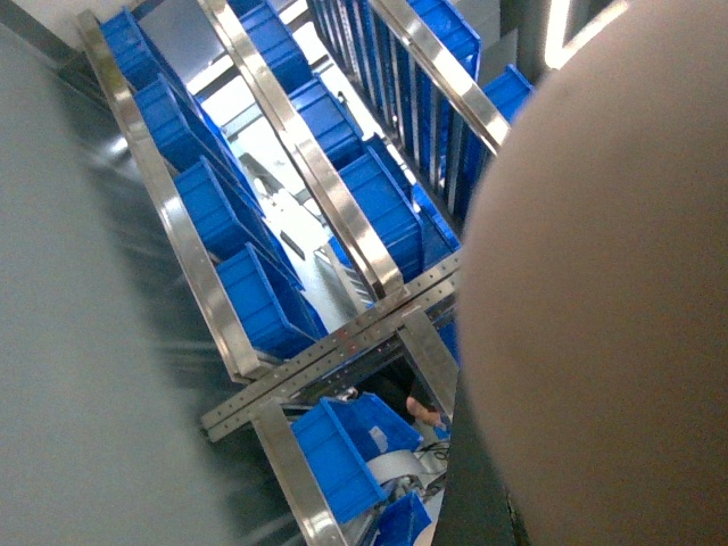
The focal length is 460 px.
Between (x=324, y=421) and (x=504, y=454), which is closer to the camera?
(x=504, y=454)

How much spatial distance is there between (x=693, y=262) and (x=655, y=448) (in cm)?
1.9

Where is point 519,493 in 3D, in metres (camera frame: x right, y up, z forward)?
(0.019, -0.028, 0.062)

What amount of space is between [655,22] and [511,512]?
0.068 meters

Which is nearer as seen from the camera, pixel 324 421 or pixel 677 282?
pixel 677 282

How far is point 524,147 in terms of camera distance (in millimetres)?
60

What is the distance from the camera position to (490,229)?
2.42 inches

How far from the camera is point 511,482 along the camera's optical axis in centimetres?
6.3

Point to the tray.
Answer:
(393, 211)

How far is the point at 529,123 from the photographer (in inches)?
2.40

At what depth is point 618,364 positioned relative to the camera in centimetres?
4.6

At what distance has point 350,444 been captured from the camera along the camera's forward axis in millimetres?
1105

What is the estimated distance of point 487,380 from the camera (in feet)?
0.200

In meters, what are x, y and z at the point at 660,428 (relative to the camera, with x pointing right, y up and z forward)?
(0.028, -0.014, 0.045)

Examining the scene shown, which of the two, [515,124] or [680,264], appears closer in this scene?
[680,264]

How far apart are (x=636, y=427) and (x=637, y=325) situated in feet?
0.034

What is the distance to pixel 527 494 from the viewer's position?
5.9 cm

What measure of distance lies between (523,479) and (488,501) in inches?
0.63
